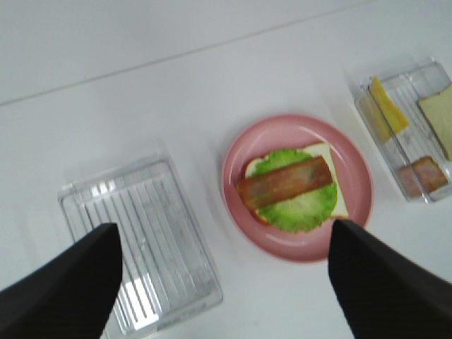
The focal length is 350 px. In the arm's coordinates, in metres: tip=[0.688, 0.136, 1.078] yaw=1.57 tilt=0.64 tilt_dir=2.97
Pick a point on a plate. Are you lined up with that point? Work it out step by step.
Plate: at (283, 131)
Where the gripper would land if lowered vertically: (184, 248)
Gap right in the picture: about 0.136 m
Gap up in the picture: about 0.165 m
Picture right, in the arm's axes = (cos(yaw), sin(yaw)) = (cos(1.57), sin(1.57)) = (0.001, 1.000)
Picture up, in the arm's axes = (-sin(yaw), cos(yaw)) = (-1.000, 0.001)
Move = gap right * picture right + gap up * picture up = 0.136 * (0.001, 1.000) + 0.165 * (-1.000, 0.001) = (-0.165, 0.136) m
New position = tip + move = (0.688, 0.136) + (-0.165, 0.136) = (0.523, 0.272) m
Length of the move = sqrt((-0.165)^2 + 0.136^2) = 0.214 m
Lined up (within 0.02 m)? 0.214 >= 0.02, so no
